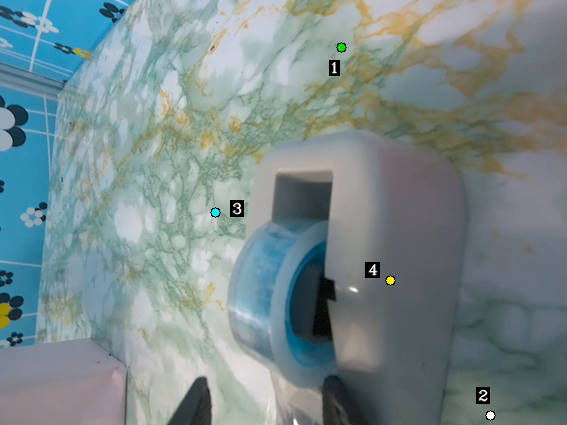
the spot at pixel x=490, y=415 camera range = 4 inches
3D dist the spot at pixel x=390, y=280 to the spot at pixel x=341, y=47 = 4 inches
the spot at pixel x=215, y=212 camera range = 8 inches
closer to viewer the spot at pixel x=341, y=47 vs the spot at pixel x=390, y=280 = the spot at pixel x=390, y=280
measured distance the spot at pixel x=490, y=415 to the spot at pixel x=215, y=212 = 7 inches
